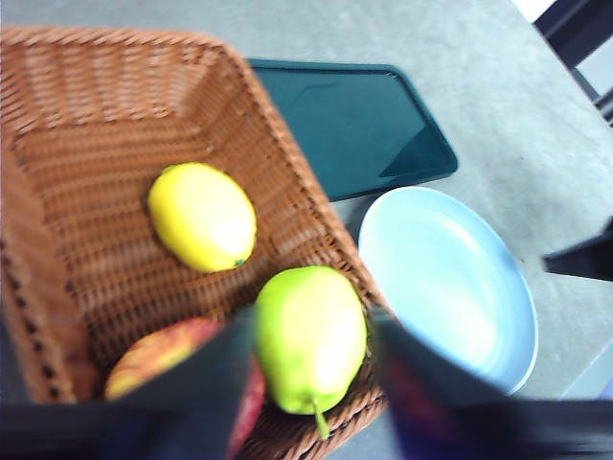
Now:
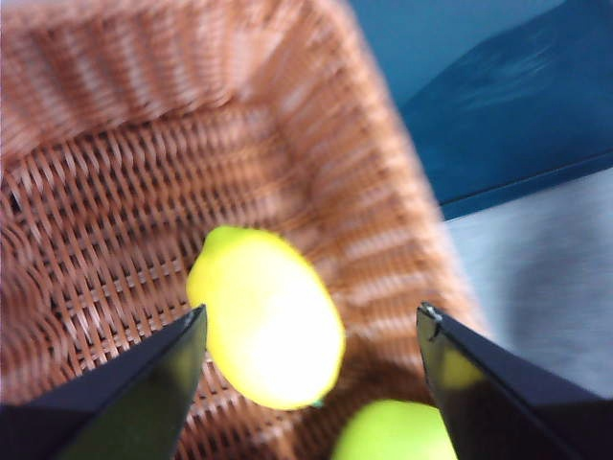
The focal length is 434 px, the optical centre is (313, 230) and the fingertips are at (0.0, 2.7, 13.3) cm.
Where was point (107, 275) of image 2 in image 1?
[86, 207]
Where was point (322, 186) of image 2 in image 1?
[237, 162]
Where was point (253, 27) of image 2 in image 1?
[188, 61]
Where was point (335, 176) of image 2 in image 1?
[245, 153]
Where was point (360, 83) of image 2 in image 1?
[257, 92]
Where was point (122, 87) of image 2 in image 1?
[97, 92]
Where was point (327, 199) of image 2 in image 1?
[240, 170]
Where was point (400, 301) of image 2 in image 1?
[294, 221]
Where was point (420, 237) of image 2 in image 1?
[301, 173]
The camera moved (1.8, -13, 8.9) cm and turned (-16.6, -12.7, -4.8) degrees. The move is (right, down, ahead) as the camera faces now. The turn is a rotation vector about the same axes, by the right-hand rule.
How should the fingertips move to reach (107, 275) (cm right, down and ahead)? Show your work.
Same point in image 1: (86, 207)
Lens distortion: small
With the camera's turn undone = (86, 207) rotated by (16.6, 12.7, 4.8) degrees = (196, 68)
Disparity in y = 68 − 275 = -207 px
Pixels from centre = 68 − 230 = -162 px
Depth = (focal length × move down − pixels from centre × move ahead) ÷ disparity = (434 × (-13) − (-162) × 8.9) ÷ (-207) = (-5642 − (-1441.8)) ÷ (-207) = -4200.2 ÷ (-207) = 20.3 cm
Right of the camera = (x − centre x) × depth ÷ focal length = (107 − 313) × 20.3 ÷ 434 = -9.6 cm
Down from the camera = (y − centre y) × depth ÷ focal length = (275 − 230) × 20.3 ÷ 434 = 2.1 cm
From the fingertips = (right, down, depth) − fingertips = (-9.6, 2.1, 20.3) − (0.0, 2.7, 13.3) = (-9.6, -0.6, 7.0) cm
Is that point where the fingertips would close? no
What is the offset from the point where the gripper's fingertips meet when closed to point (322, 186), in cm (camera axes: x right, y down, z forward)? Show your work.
Same point in image 1: (237, 162)
Lens distortion: small
With the camera's turn undone = (237, 162) rotated by (16.6, 12.7, 4.8) degrees = (344, 22)
Disparity in y = 22 − 186 = -164 px
Pixels from centre = 22 − 230 = -208 px
Depth = (focal length × move down − pixels from centre × move ahead) ÷ disparity = (434 × (-13) − (-208) × 8.9) ÷ (-164) = (-5642 − (-1851.2)) ÷ (-164) = -3790.8 ÷ (-164) = 23.1 cm
Right of the camera = (x − centre x) × depth ÷ focal length = (322 − 313) × 23.1 ÷ 434 = 0.5 cm
Down from the camera = (y − centre y) × depth ÷ focal length = (186 − 230) × 23.1 ÷ 434 = -2.3 cm
From the fingertips = (right, down, depth) − fingertips = (0.5, -2.3, 23.1) − (0.0, 2.7, 13.3) = (0.5, -5.0, 9.8) cm
Is that point where the fingertips would close? no
